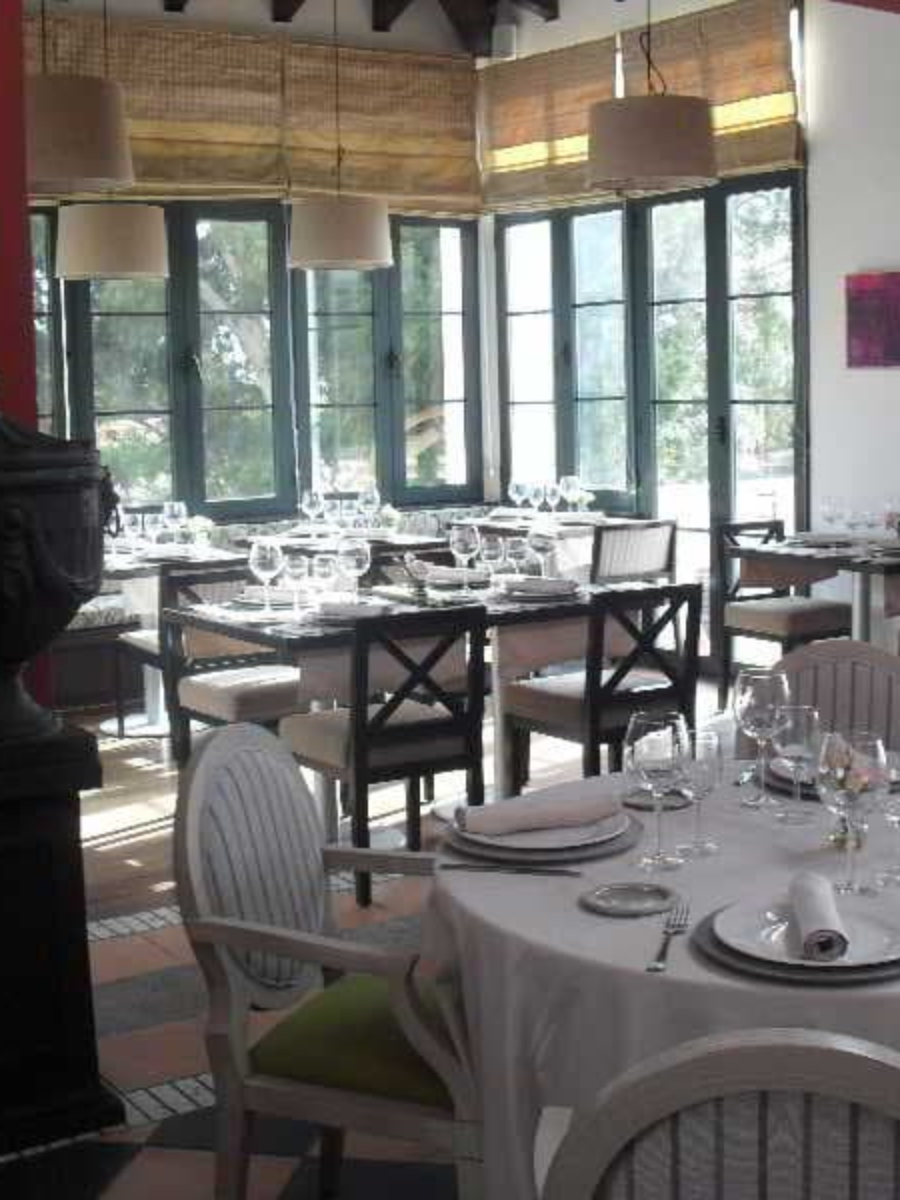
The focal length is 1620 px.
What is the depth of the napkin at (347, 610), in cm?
489.8
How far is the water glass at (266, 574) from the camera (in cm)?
539.0
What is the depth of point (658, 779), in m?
2.425
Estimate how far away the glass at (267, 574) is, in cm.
539.0
